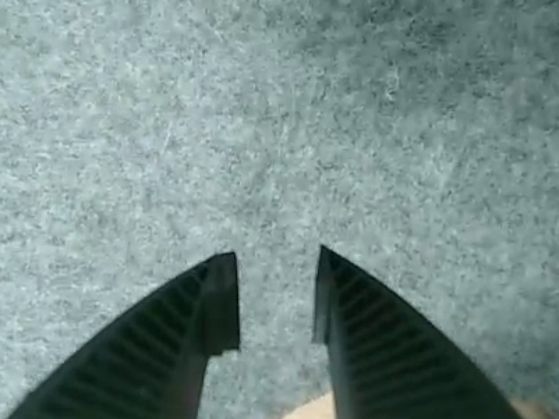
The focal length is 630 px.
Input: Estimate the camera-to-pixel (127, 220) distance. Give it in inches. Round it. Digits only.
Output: 8
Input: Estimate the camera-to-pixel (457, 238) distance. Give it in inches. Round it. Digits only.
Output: 8
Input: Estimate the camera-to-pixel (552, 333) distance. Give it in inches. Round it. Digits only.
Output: 8
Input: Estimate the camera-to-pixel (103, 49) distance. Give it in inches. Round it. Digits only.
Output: 7
